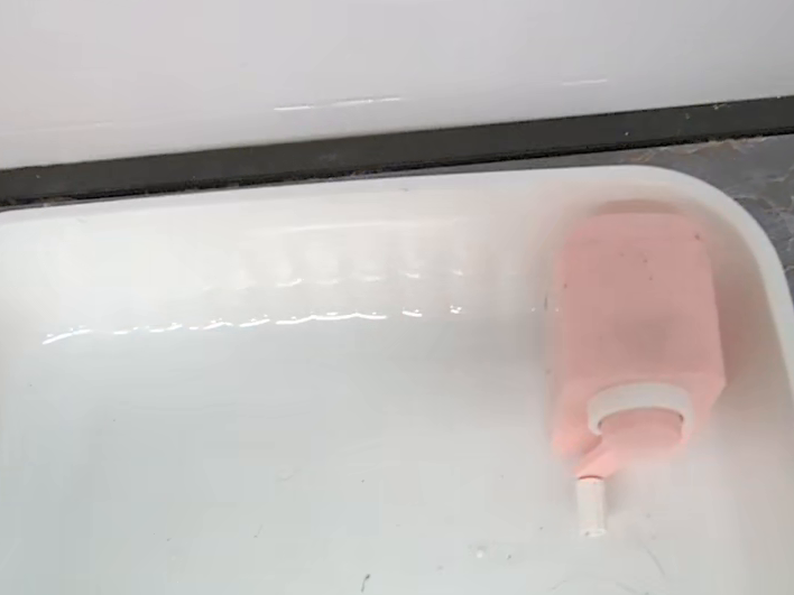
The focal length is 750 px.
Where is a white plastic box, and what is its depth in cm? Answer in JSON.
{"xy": [197, 565], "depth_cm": 32.1}
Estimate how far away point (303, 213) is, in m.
0.31
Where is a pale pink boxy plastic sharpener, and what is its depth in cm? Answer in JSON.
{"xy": [638, 354], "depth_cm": 25.1}
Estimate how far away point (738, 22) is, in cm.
36.9
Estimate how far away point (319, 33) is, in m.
0.38
